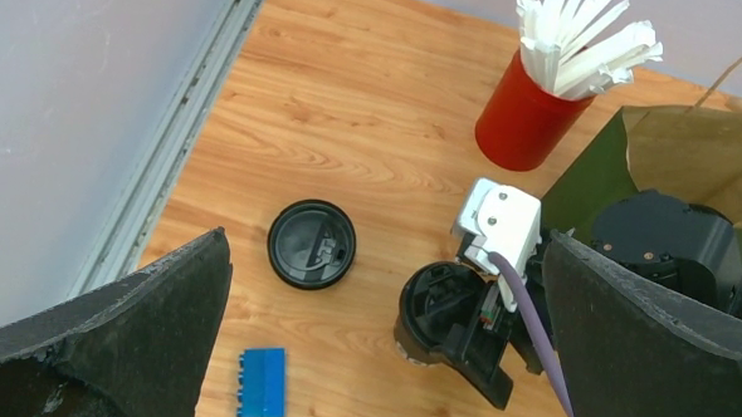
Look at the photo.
Does aligning the hand with the black plastic lid located at column 310, row 236 involve moving right?
Nope
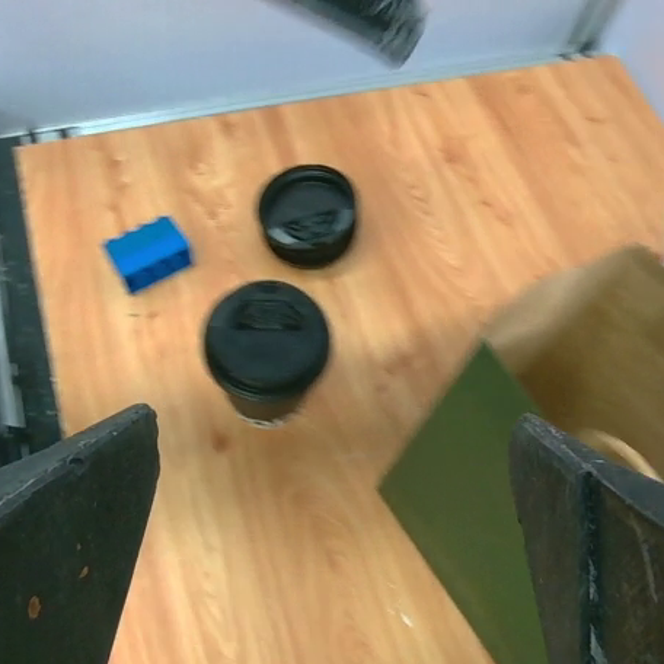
Does aligning the hand with the black plastic lid located at column 306, row 207 involve moving right?
Nope
